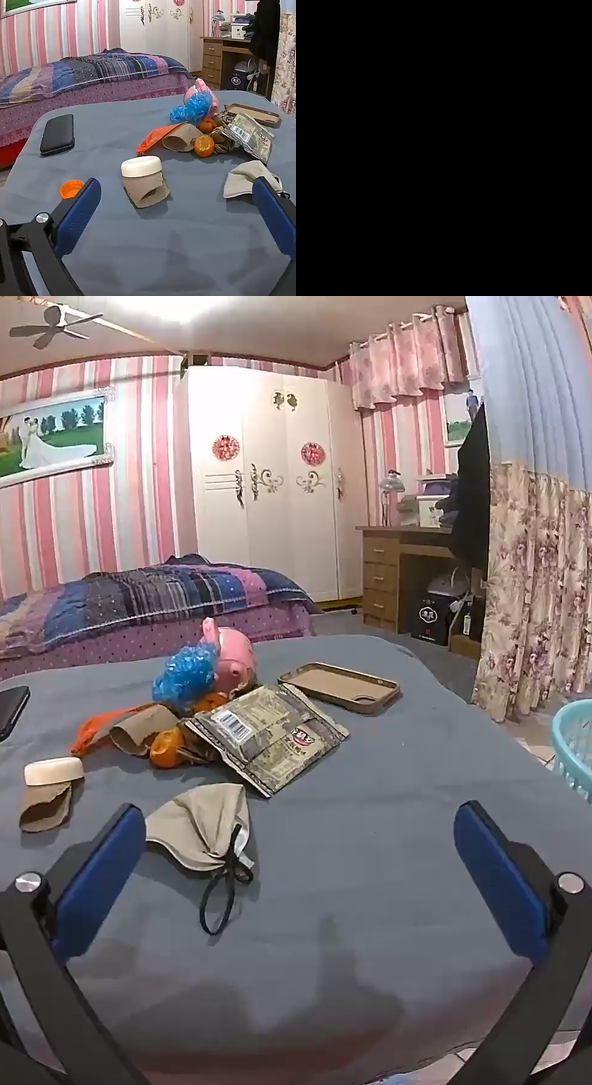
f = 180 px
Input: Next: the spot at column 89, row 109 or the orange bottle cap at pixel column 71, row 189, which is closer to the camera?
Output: The orange bottle cap at pixel column 71, row 189, by the look of it.
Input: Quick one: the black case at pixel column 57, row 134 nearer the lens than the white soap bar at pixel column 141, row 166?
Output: no
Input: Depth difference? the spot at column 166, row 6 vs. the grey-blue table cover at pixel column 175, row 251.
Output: About 205.5 centimetres further away.
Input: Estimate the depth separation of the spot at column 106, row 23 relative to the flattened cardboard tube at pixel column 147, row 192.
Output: About 230.0 centimetres further away.
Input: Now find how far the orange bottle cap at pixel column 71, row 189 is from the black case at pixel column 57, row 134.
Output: approx 17.7 centimetres
